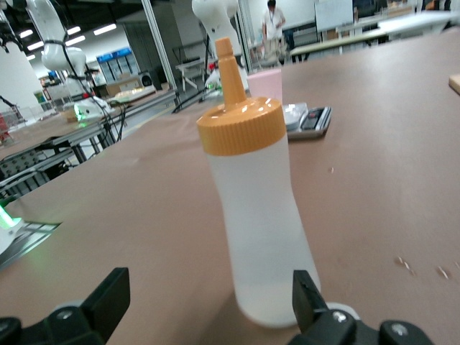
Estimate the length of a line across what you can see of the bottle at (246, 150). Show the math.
Physical size ≈ 19.8 cm
Endpoints: (222, 38), (285, 326)
Size in pixels = √((285 − 222)² + (326 − 38)²) = 295 px
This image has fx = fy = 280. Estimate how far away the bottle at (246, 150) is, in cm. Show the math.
Distance = focal length × physical size ÷ size in pixels = 280 × 19.8 ÷ 295 = 18.8 cm
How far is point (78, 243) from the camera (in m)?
0.381
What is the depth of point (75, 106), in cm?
160.0
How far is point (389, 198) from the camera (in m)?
0.310
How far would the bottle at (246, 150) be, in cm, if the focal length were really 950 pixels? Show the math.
Distance = focal length × physical size ÷ size in pixels = 950 × 19.8 ÷ 295 = 63.8 cm
